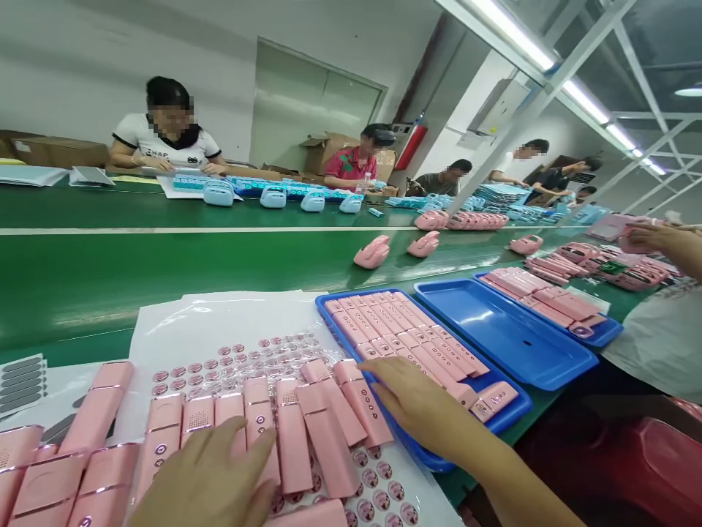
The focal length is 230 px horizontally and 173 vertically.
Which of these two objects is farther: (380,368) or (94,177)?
(94,177)

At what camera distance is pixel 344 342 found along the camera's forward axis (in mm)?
384

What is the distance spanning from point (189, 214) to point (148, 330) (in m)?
0.820

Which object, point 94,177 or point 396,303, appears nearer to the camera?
point 396,303

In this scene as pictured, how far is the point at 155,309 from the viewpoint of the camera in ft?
1.087

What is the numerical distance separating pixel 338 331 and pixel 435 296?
1.358 feet

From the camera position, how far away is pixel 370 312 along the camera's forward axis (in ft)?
1.538

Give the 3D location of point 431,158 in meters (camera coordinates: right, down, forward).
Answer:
(1.034, -1.870, 3.355)

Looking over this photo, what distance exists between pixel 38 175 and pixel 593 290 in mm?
2297

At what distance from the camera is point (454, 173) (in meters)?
2.389

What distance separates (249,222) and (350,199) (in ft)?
1.754

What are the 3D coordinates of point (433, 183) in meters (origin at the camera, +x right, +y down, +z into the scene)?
(0.794, -1.064, 2.512)

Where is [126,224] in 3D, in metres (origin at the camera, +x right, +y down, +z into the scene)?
(-0.879, -0.207, 0.744)

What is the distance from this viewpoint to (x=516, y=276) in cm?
85.0

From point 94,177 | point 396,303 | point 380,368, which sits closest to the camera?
point 380,368

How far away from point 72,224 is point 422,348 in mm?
1217

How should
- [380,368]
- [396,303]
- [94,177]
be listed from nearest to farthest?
1. [380,368]
2. [396,303]
3. [94,177]

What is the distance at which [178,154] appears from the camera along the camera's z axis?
1.041 meters

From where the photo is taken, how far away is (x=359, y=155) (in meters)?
1.682

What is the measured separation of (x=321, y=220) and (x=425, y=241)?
0.599 meters

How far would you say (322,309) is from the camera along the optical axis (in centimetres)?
42.7

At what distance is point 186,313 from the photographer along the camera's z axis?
342mm
